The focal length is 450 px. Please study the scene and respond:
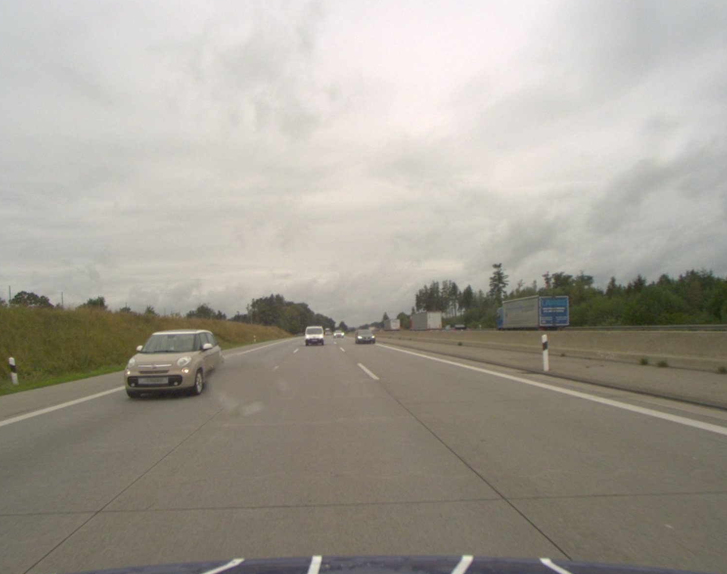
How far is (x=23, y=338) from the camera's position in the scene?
19.8m

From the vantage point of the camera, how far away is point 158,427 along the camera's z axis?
7416 mm

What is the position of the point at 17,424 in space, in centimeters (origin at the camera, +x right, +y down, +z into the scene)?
(-678, 265, 780)

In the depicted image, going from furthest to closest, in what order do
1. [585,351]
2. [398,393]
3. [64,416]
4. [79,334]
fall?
[79,334]
[585,351]
[398,393]
[64,416]

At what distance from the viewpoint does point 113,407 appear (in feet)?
30.9

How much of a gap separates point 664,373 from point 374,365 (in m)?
9.92

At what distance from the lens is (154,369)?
32.2 ft

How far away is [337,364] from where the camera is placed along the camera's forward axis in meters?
19.4

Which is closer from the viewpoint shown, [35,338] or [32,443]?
[32,443]

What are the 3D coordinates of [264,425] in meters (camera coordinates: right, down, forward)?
(-1.77, 2.43, 7.44)

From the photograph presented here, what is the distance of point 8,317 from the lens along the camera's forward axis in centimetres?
2080

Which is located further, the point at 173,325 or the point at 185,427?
the point at 173,325

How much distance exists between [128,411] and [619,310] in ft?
273

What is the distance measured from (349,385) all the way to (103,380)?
9729 millimetres

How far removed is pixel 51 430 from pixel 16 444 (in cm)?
101

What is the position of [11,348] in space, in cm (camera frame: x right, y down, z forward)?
(-1569, 269, 1797)

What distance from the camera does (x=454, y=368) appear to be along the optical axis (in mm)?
16475

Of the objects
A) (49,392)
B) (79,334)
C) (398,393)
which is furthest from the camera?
(79,334)

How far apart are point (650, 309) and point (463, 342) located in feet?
177

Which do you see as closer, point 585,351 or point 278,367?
point 585,351

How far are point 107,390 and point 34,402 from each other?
2.10 metres

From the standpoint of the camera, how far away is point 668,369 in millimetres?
11812

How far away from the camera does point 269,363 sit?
21.3m
